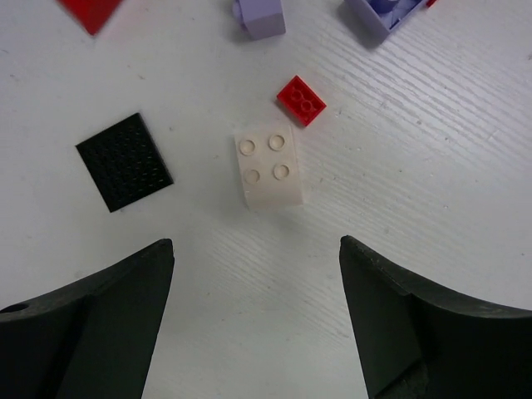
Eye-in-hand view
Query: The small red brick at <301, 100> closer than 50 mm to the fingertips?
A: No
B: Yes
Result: A
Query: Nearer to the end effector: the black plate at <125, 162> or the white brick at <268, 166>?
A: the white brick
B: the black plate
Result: A
